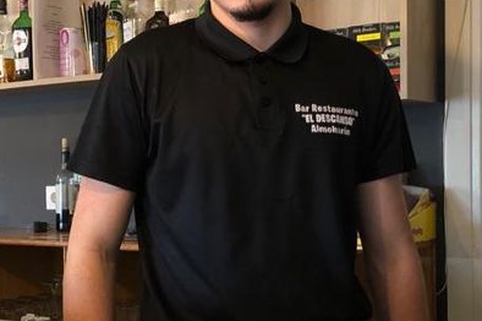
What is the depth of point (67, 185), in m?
2.99
